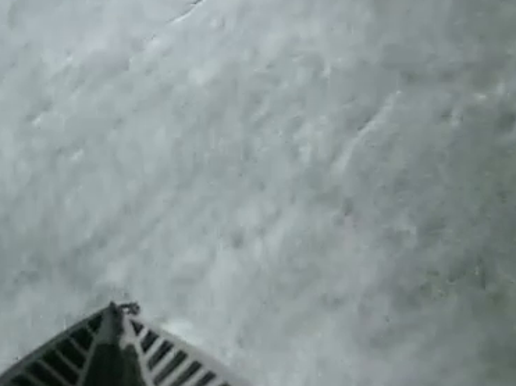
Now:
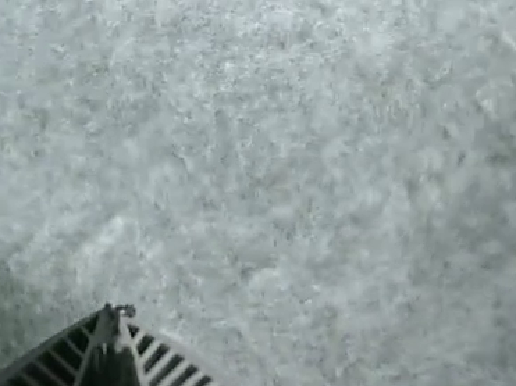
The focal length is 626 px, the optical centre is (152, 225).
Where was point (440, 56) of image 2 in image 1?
[258, 92]
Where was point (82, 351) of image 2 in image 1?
on the gripper
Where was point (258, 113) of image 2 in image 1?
[75, 172]
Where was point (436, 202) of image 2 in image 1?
[253, 261]
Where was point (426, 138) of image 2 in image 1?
[244, 190]
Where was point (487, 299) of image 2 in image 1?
[300, 358]
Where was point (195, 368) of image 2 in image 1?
on the gripper
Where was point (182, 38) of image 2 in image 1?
out of view
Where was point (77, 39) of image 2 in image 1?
out of view
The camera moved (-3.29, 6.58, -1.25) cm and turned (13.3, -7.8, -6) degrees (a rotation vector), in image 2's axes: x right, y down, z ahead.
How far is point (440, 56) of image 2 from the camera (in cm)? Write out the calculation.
In image 1: (258, 92)
Lens distortion: small
Without the rotation = (258, 92) rotated by (-13.3, 7.8, 6) degrees = (351, 254)
Disparity in y = 254 - 56 = 198 px
Pixels from centre = 254 - 225 = 29 px
Depth = (focal length * move down - pixels from centre * move ahead) / disparity = (626 * 6.58 - 29 * (-1.25)) / 198 = (4119.08 - (-36.25)) / 198 = 4155.33 / 198 = 21.0 cm
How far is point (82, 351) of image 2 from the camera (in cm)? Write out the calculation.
In image 1: it moves with the camera, so can't triangulate
Estimated depth: about 12.2 cm
